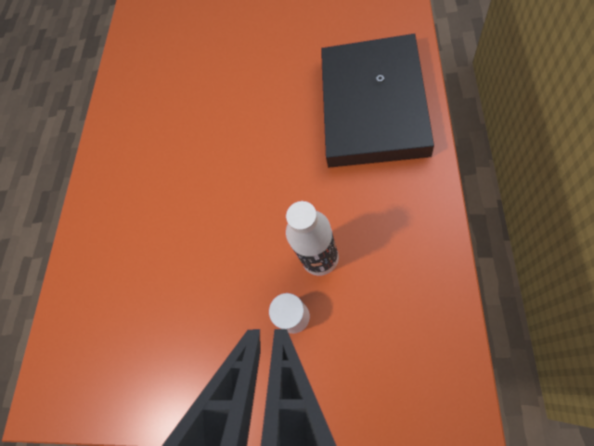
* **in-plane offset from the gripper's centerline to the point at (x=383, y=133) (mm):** 132 right / 79 up
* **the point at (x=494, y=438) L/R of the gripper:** right
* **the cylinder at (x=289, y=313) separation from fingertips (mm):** 320
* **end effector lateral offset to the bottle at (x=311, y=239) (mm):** 27 right
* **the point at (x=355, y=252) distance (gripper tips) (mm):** 384
